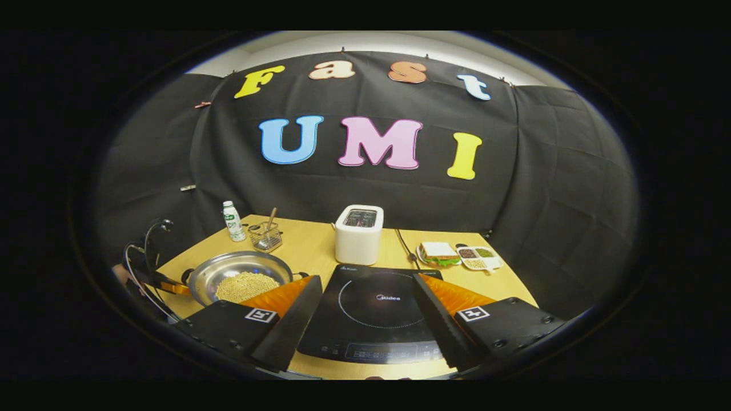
Give the depth of the point at x=296, y=147 relative to the camera. A rough figure will do. Reply in plain English. Answer: Roughly 69 centimeters from the viewpoint.
How far is the point at x=345, y=178 beyond the point at x=375, y=339 as seen from the camera? A rough figure will do. Reply in plain English. Answer: By about 54 centimeters.
What's the camera depth reading for the point at x=442, y=108? A rough figure will do. Reply in plain English. Answer: About 55 centimeters from the camera.
Roughly how far is the point at x=296, y=147 from the point at x=442, y=108 in the actual scene? A rough figure will do. Reply in plain English. Answer: I get 71 centimeters.
Is the point at x=297, y=174 out past 60 centimeters from the camera? (Y/N) Answer: Y
what is distance of the point at x=350, y=293 to the camera
A rough figure will do. Reply in plain English. Answer: The point at x=350, y=293 sits about 32 centimeters away.
How far is the point at x=350, y=293 located from the point at x=402, y=167? A rough figure will do. Reply in plain English. Answer: About 61 centimeters apart.
